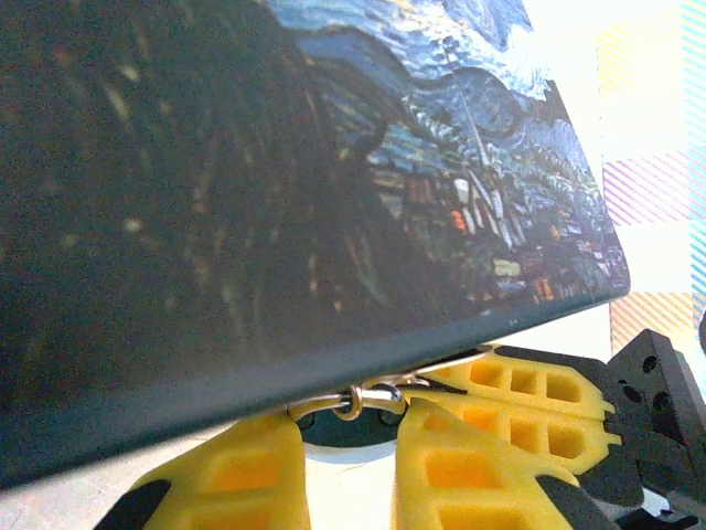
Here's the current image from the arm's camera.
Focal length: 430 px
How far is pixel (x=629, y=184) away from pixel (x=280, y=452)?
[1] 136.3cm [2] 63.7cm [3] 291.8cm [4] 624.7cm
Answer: [2]
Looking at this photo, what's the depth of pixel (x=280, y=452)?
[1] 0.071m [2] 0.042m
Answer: [1]
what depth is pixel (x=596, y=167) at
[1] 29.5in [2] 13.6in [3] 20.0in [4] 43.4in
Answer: [3]
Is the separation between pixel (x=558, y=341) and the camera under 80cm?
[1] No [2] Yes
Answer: [2]
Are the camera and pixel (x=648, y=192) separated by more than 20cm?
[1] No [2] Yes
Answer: [2]
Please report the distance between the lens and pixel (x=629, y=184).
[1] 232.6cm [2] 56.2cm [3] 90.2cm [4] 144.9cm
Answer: [2]
